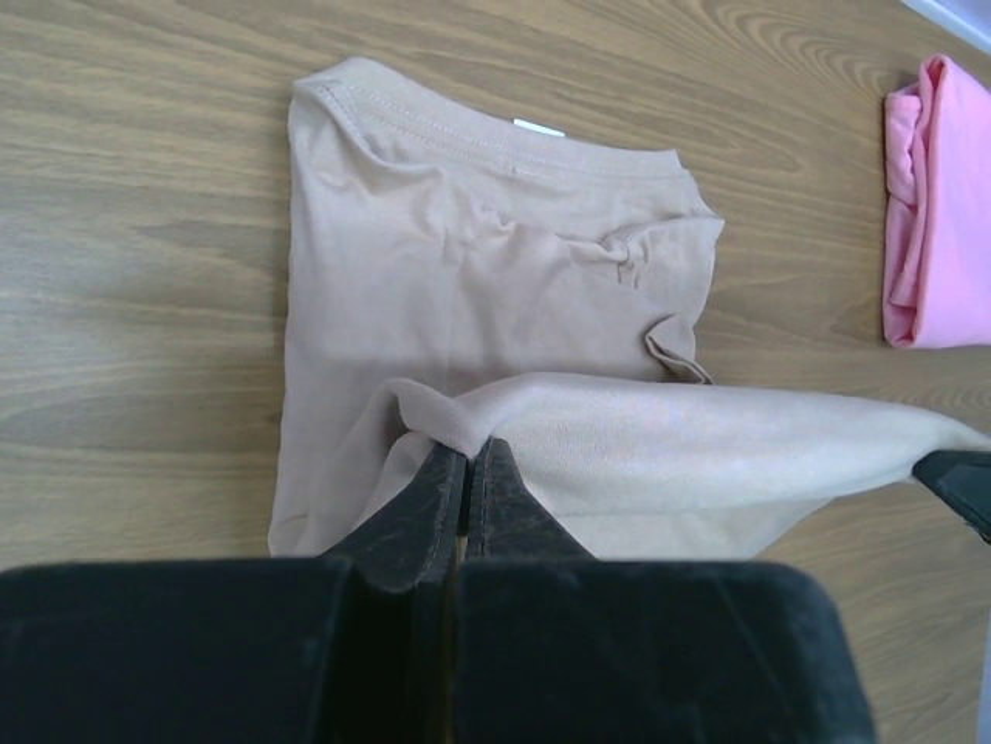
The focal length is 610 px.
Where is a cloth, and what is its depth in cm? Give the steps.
Position in the image: (937, 120)
Opposite edges: (936, 56), (936, 347)
Apparent size = 347 − 56 = 291 px
Real size ≈ 21.1 cm
Distance = focal length × real size ÷ apparent size = 610 × 21.1 ÷ 291 = 44.2 cm
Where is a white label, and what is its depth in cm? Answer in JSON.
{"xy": [521, 123], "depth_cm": 29.9}
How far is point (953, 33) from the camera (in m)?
0.480
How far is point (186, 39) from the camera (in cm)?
22.8
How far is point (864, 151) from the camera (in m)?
0.436
